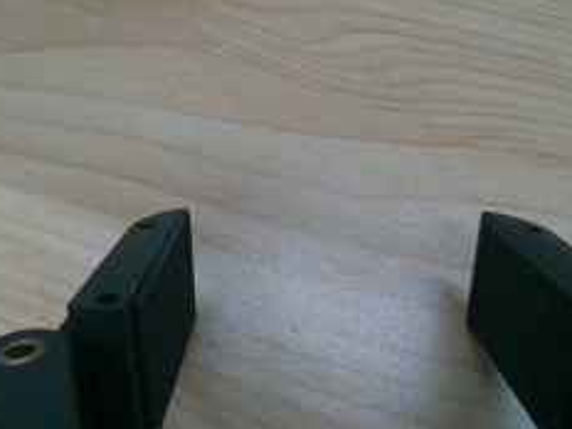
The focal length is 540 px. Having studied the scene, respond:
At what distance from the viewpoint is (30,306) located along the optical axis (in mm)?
107

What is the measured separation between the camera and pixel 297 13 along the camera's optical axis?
0.501 feet

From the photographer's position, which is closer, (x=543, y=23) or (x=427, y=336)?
(x=427, y=336)

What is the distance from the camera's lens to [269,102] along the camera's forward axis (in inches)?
5.32

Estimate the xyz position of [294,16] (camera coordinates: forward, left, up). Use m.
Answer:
(0.152, -0.002, 0.056)

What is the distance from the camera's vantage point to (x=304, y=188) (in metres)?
0.121

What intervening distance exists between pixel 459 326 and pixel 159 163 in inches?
2.96

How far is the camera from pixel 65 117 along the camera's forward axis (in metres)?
0.133

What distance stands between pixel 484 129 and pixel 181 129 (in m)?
0.074

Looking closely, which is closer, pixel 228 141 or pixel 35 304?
pixel 35 304

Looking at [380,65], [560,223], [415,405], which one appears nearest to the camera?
[415,405]

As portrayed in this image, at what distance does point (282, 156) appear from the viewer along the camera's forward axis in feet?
0.415

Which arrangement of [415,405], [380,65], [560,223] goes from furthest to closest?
[380,65]
[560,223]
[415,405]

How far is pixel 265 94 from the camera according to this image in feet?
0.448

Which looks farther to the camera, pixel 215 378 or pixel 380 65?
pixel 380 65

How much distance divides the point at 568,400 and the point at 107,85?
4.82 inches

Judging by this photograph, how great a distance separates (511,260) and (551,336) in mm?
13

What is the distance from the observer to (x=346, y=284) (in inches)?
4.29

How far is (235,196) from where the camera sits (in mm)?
121

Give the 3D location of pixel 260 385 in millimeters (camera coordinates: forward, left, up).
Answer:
(98, 5, -32)

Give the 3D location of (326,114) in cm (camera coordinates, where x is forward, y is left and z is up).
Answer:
(13.3, -1.0, 2.5)

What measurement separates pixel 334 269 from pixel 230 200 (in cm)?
2.8
